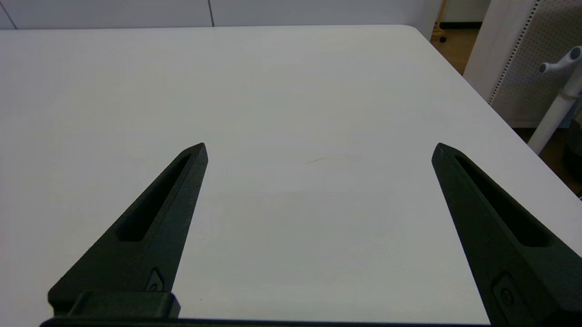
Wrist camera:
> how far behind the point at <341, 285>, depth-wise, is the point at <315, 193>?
I'd say 6.4 cm.
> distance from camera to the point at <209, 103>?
It's roughly 41.8 cm from the lens.
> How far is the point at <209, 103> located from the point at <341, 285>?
Just about 30.2 cm.
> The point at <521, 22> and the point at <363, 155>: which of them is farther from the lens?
The point at <521, 22>, it's more distant.
